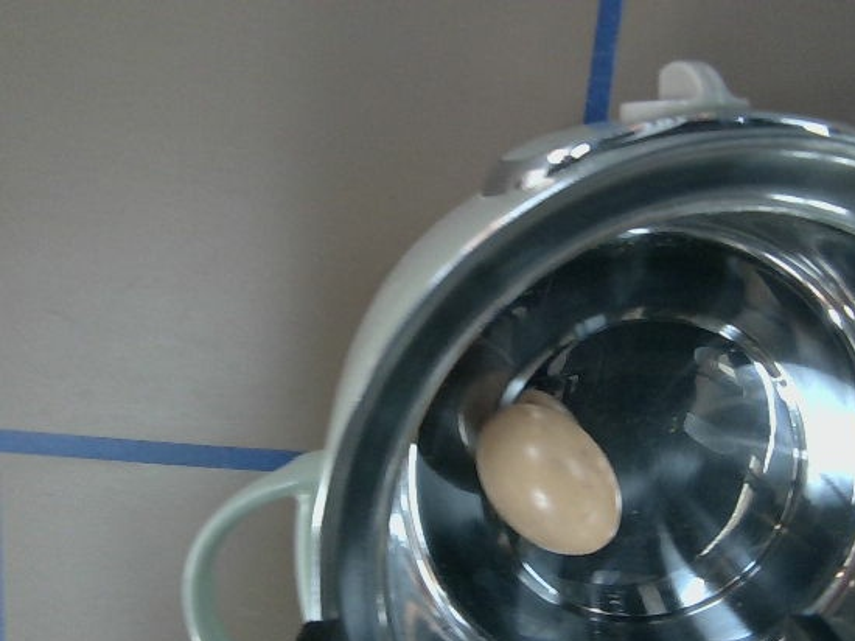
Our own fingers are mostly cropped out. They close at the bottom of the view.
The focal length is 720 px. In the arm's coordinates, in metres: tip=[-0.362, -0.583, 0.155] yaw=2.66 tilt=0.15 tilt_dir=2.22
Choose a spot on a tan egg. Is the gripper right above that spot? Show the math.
Tan egg: pixel (547, 478)
Spot straight below the gripper: (504, 499)
Offset right in the image ≈ 0.015 m
Offset up in the image ≈ 0.009 m
Image right, in the arm's axes = (cos(yaw), sin(yaw)) = (cos(2.66), sin(2.66)) = (-0.886, 0.463)
Image up, in the arm's axes = (-sin(yaw), cos(yaw)) = (-0.463, -0.886)
Move = offset right * image right + offset up * image up = 0.015 * (-0.886, 0.463) + 0.009 * (-0.463, -0.886) = (-0.017, -0.001) m
Target = tip + move = (-0.362, -0.583) + (-0.017, -0.001) = (-0.379, -0.584) m
Distance to move = sqrt((-0.017)^2 + (-0.001)^2) = 0.017 m
Lined up (within 0.02 m)? 0.017 < 0.02, so yes
